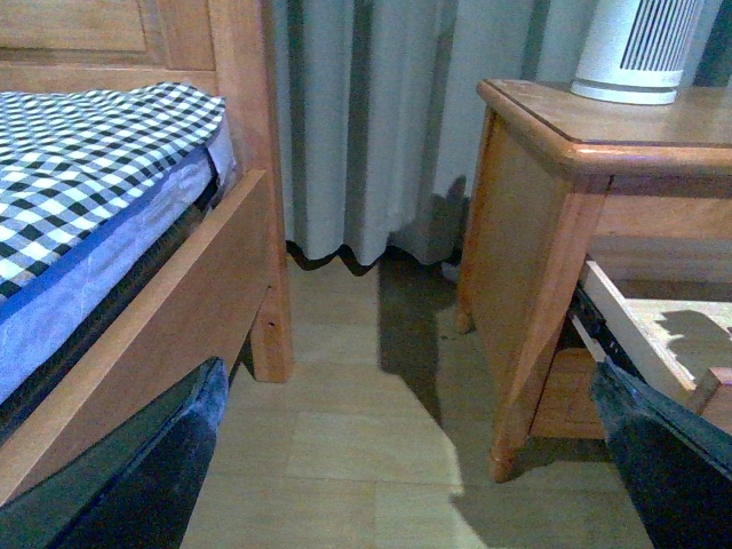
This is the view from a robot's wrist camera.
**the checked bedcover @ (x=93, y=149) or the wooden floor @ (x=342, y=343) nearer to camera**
Looking at the checked bedcover @ (x=93, y=149) and the wooden floor @ (x=342, y=343), the camera sits closer to the checked bedcover.

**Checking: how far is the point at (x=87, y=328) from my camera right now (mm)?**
The z-distance from the camera to the point at (x=87, y=328) is 286 millimetres.

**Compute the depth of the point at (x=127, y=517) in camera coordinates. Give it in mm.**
The z-distance from the camera to the point at (x=127, y=517) is 69 millimetres.

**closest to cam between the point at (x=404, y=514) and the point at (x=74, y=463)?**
Of the point at (x=404, y=514) and the point at (x=74, y=463), the camera is closer to the point at (x=74, y=463).

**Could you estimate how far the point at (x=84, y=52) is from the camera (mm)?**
The range from the camera to the point at (x=84, y=52) is 523 millimetres.

